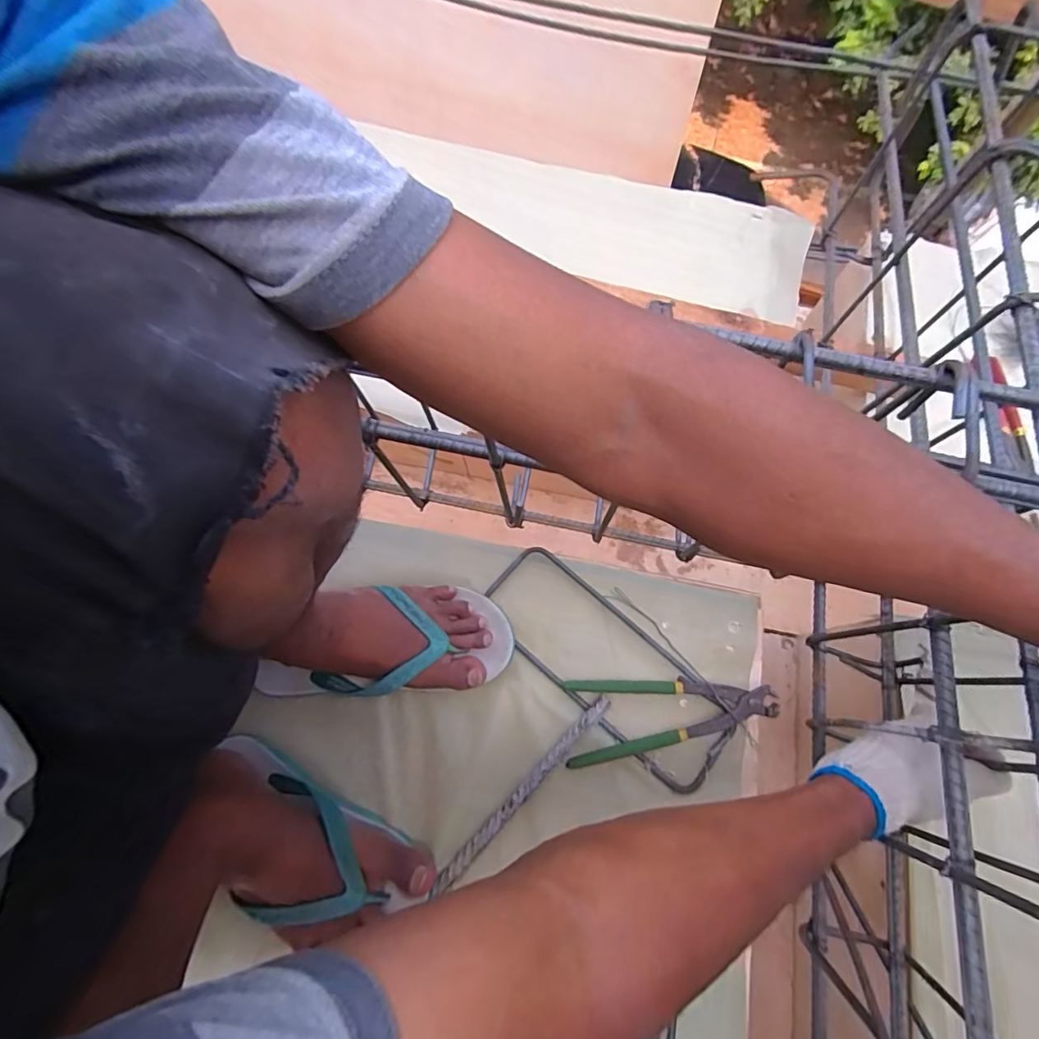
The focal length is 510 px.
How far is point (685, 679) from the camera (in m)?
0.547
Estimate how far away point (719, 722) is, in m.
0.517
